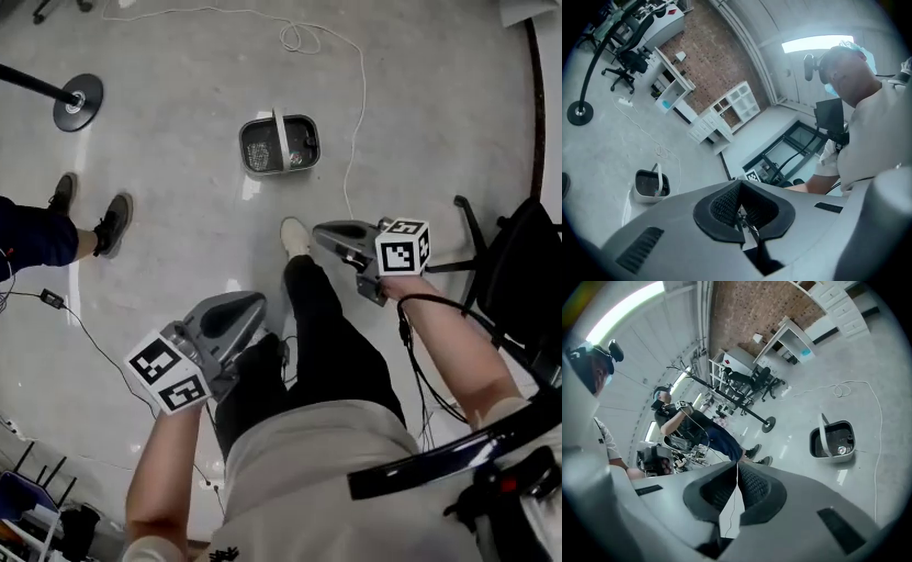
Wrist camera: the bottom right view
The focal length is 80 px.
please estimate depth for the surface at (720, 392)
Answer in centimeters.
Close to 108.7 centimeters.
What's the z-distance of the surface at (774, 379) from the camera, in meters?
Estimated at 1.755 meters.
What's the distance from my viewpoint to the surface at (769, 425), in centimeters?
The depth is 123.3 centimeters.
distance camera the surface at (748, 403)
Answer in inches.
Looks like 110.2 inches.
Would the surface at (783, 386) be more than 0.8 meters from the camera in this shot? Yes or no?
yes
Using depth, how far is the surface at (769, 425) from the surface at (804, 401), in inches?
Looks like 23.2 inches.
